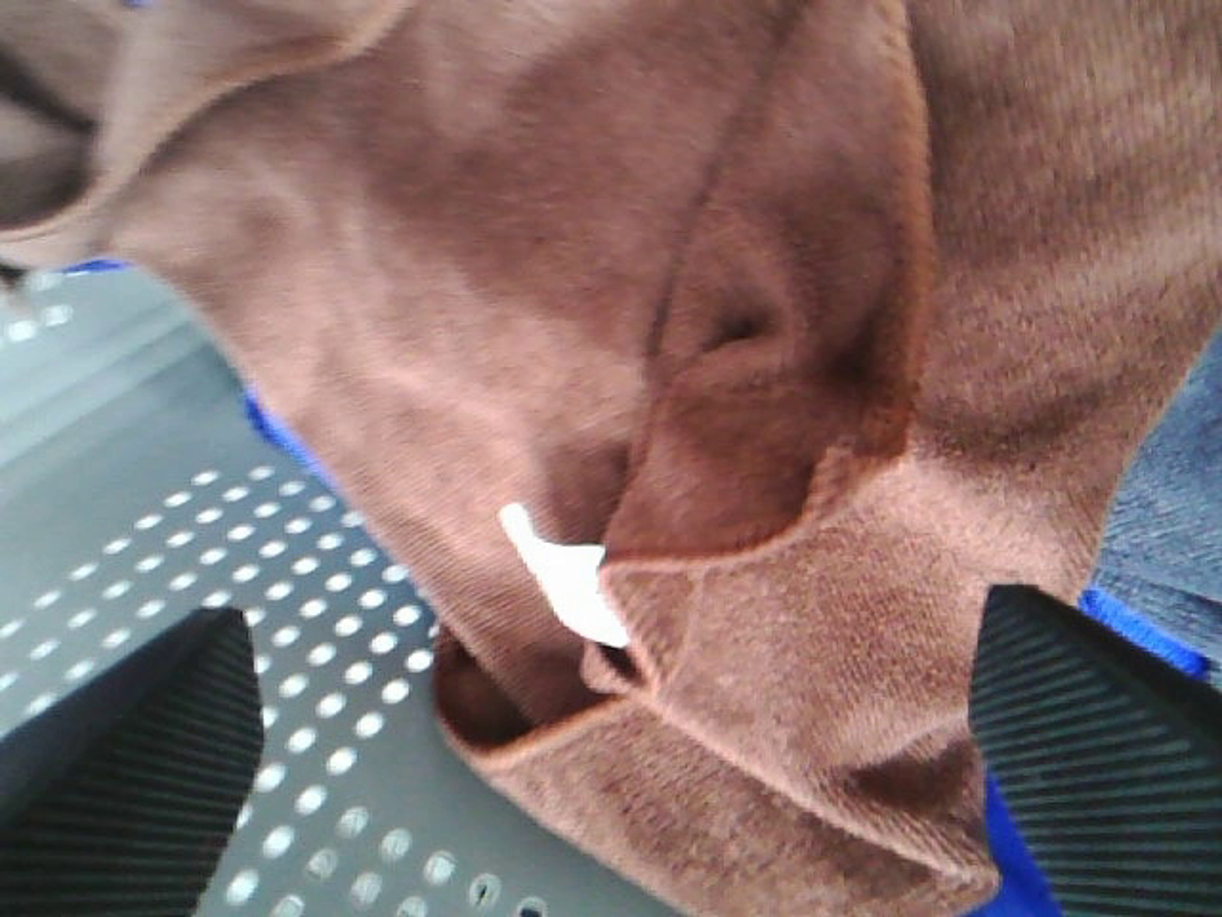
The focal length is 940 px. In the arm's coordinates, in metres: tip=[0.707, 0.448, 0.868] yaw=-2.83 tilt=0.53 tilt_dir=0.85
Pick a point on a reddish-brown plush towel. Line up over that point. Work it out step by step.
Reddish-brown plush towel: at (631, 344)
Going straight down, the gripper lands at: (679, 547)
Error right in the picture ~ -0.024 m
Error up in the picture ~ 0.010 m
Picture right, in the arm's axes = (cos(yaw), sin(yaw)) = (cos(-2.83), sin(-2.83)) = (-0.952, -0.307)
Picture up, in the arm's axes = (-sin(yaw), cos(yaw)) = (0.307, -0.952)
Move = error right * picture right + error up * picture up = -0.024 * (-0.952, -0.307) + 0.010 * (0.307, -0.952) = (0.026, -0.002) m
Target = tip + move = (0.707, 0.448) + (0.026, -0.002) = (0.733, 0.446) m
Distance to move = sqrt(0.026**2 + (-0.002)**2) = 0.026 m
Already lined up (within 0.02 m)? 0.026 >= 0.02, so no
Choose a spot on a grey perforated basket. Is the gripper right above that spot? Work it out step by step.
Grey perforated basket: at (338, 656)
Going straight down, the gripper lands at: (679, 547)
Error right in the picture ~ -0.088 m
Error up in the picture ~ -0.085 m
Picture right, in the arm's axes = (cos(yaw), sin(yaw)) = (cos(-2.83), sin(-2.83)) = (-0.952, -0.307)
Picture up, in the arm's axes = (-sin(yaw), cos(yaw)) = (0.307, -0.952)
Move = error right * picture right + error up * picture up = -0.088 * (-0.952, -0.307) + (-0.085) * (0.307, -0.952) = (0.058, 0.108) m
Target = tip + move = (0.707, 0.448) + (0.058, 0.108) = (0.765, 0.556) m
Distance to move = sqrt(0.058**2 + 0.108**2) = 0.123 m
Lined up (within 0.02 m)? 0.123 >= 0.02, so no
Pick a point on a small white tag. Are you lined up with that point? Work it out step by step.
Small white tag: at (564, 574)
Going straight down, the gripper lands at: (679, 547)
Error right in the picture ~ -0.025 m
Error up in the picture ~ -0.025 m
Picture right, in the arm's axes = (cos(yaw), sin(yaw)) = (cos(-2.83), sin(-2.83)) = (-0.952, -0.307)
Picture up, in the arm's axes = (-sin(yaw), cos(yaw)) = (0.307, -0.952)
Move = error right * picture right + error up * picture up = -0.025 * (-0.952, -0.307) + (-0.025) * (0.307, -0.952) = (0.016, 0.031) m
Target = tip + move = (0.707, 0.448) + (0.016, 0.031) = (0.723, 0.479) m
Distance to move = sqrt(0.016**2 + 0.031**2) = 0.035 m
Lined up (within 0.02 m)? 0.035 >= 0.02, so no
